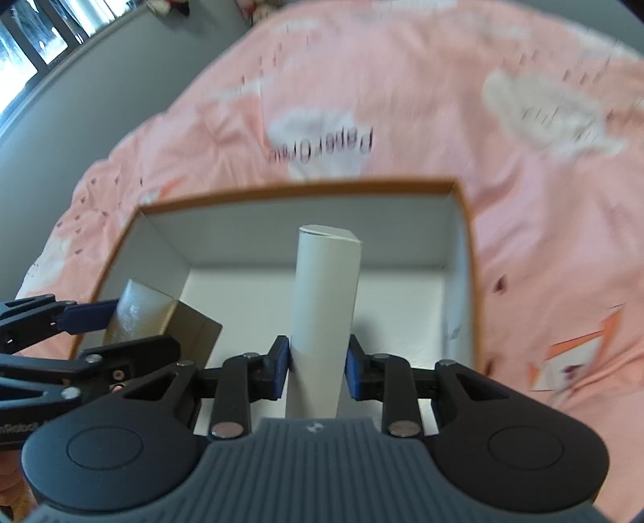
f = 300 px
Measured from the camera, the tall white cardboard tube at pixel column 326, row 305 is 0.12 m away.
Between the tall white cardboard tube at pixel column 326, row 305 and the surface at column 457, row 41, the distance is 0.44 m.
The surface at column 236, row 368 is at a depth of 0.09 m.
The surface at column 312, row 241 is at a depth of 0.11 m.
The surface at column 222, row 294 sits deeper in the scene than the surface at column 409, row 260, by 0.05 m.
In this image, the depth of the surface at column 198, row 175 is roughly 0.39 m.
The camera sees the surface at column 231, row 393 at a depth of 0.07 m.
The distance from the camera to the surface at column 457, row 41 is 0.31 m.
